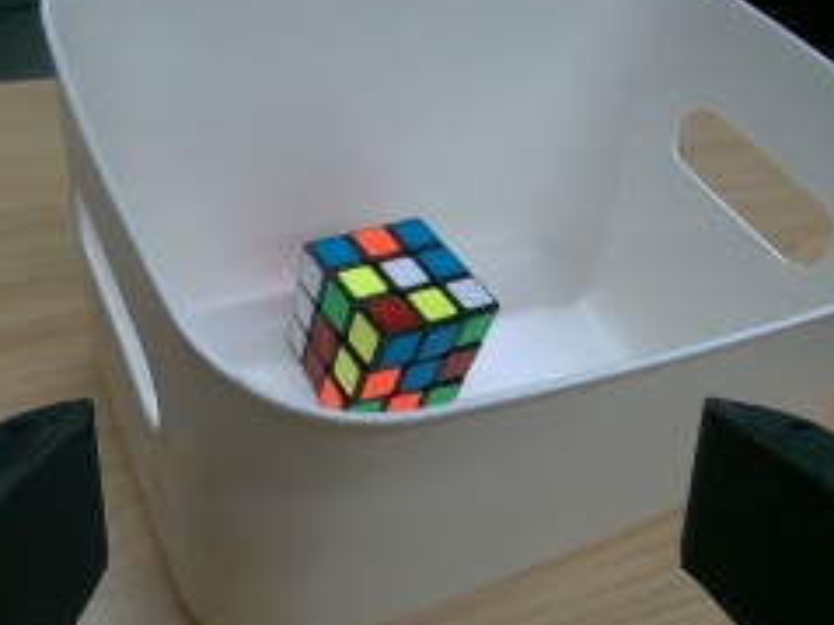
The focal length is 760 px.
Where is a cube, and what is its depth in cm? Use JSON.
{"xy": [396, 312], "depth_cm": 27.2}
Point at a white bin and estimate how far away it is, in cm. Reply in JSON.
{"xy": [291, 109], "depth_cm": 28.5}
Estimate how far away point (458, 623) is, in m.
0.273
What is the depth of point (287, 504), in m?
0.160
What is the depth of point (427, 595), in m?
0.245
